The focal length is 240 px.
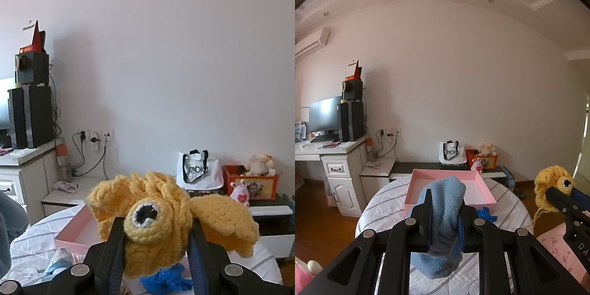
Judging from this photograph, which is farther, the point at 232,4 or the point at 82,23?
the point at 82,23

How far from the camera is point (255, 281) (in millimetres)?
63

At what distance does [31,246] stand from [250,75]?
1.565 meters

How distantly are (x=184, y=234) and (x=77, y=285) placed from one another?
0.056m

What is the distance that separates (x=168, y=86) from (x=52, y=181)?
1.037 meters

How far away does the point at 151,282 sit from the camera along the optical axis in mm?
355

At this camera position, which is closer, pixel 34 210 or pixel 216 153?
pixel 34 210

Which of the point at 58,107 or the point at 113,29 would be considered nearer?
the point at 113,29

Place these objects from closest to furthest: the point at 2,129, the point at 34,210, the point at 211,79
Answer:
the point at 34,210 < the point at 211,79 < the point at 2,129

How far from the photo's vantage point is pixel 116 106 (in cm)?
164.3

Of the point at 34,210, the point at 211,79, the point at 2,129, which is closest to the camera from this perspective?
the point at 34,210

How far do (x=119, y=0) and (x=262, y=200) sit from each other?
1.701 metres

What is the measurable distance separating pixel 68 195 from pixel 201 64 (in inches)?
48.32

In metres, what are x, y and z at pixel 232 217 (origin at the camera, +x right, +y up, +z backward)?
(0.045, -0.037, -0.118)

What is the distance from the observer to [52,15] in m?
1.561

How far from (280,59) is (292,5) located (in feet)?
1.547

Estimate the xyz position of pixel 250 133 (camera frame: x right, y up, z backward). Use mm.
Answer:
(712, 103, -1562)

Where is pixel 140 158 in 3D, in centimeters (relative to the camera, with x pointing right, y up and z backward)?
(-5.0, -7.7, -170.1)

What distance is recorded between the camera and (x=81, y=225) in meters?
0.563

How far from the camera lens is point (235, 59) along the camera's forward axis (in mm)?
1467

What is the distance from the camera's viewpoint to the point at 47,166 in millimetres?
1524

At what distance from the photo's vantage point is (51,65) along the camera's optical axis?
163.4 cm

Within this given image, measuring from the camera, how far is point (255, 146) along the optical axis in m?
1.577
